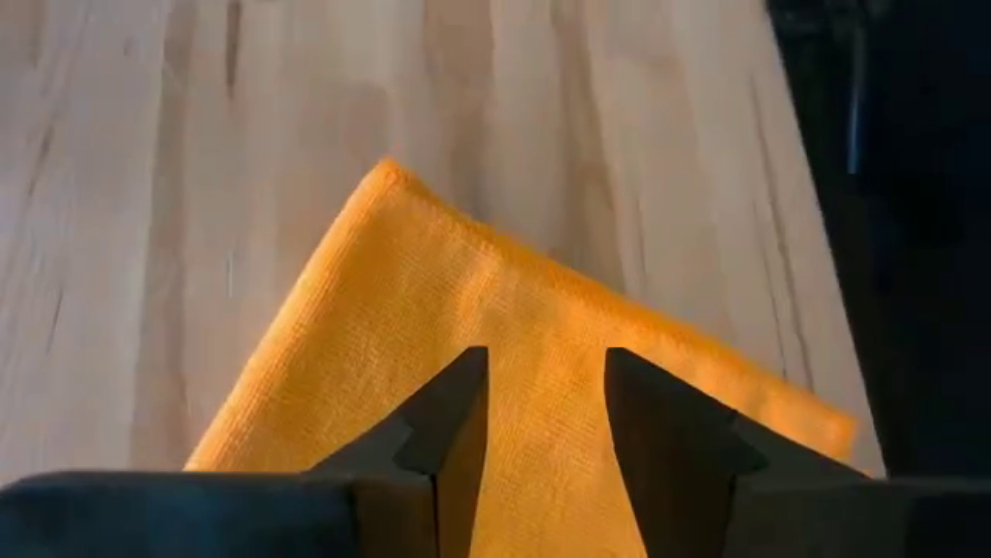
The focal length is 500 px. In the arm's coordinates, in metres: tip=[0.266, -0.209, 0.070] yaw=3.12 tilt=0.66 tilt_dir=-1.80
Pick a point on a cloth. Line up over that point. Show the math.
Cloth: at (418, 287)
Going straight down, the gripper lands at: (494, 395)
Error right in the image: about -0.029 m
Error up in the image: about 0.037 m
Image right, in the arm's axes = (cos(yaw), sin(yaw)) = (cos(3.12), sin(3.12)) = (-1.000, 0.022)
Image up, in the arm's axes = (-sin(yaw), cos(yaw)) = (-0.022, -1.000)
Move = error right * image right + error up * image up = -0.029 * (-1.000, 0.022) + 0.037 * (-0.022, -1.000) = (0.028, -0.038) m
Goal = tip + move = (0.266, -0.209) + (0.028, -0.038) = (0.294, -0.247) m
Length of the move = sqrt(0.028^2 + (-0.038)^2) = 0.047 m
Lined up before the move (within 0.02 m)? 0.047 >= 0.02, so no
